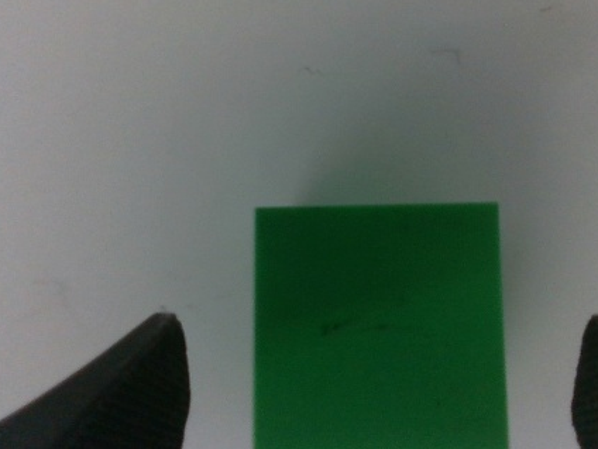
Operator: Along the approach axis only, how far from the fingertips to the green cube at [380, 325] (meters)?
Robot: Approx. 0.013 m.
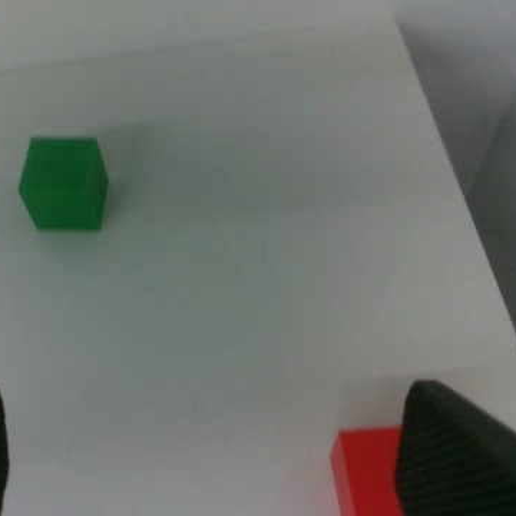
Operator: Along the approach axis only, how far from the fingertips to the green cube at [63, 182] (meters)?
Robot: Approx. 0.354 m.
